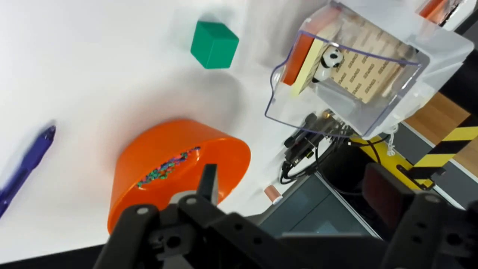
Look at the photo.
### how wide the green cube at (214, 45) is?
4.0 cm.

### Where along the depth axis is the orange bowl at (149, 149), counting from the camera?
26.6 cm.

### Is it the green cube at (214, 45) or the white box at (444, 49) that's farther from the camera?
The white box.

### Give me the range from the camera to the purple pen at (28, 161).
22.6 cm.

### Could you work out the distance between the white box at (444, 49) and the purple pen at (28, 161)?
41.5 cm.

